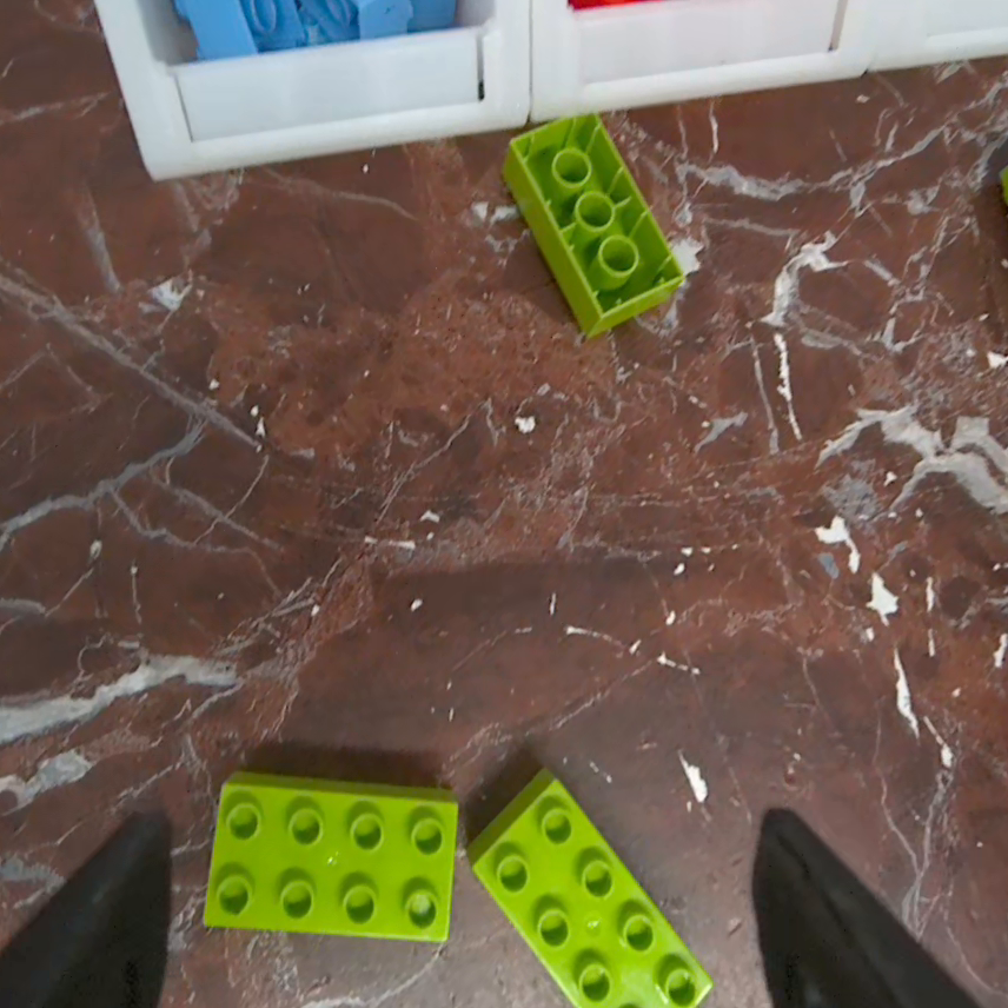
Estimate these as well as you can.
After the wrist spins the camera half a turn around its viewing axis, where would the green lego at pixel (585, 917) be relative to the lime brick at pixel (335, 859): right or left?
Left
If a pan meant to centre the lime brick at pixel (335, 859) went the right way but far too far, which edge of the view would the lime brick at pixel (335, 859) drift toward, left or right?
Right
